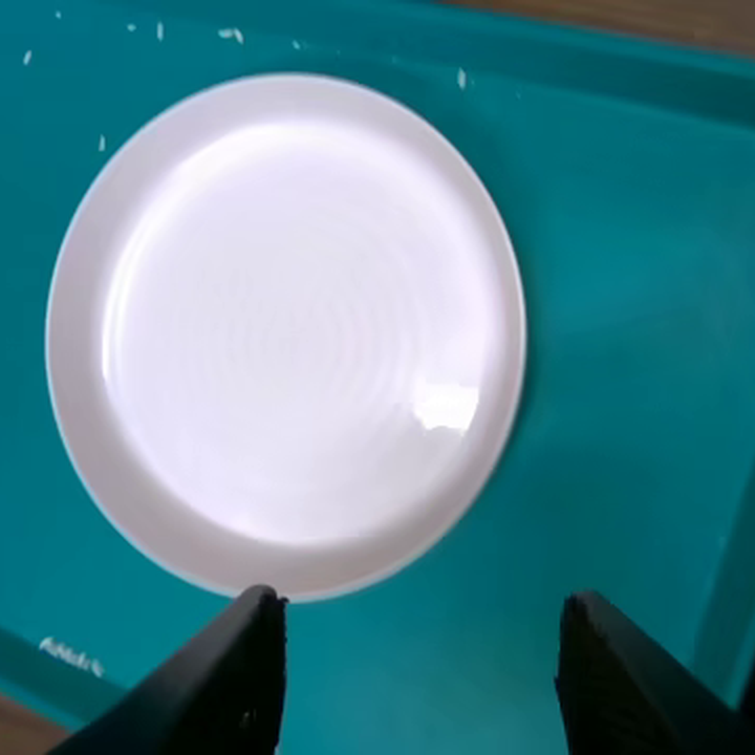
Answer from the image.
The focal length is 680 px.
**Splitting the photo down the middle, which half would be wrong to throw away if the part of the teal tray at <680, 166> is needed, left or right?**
right

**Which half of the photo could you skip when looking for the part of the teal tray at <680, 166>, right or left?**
left

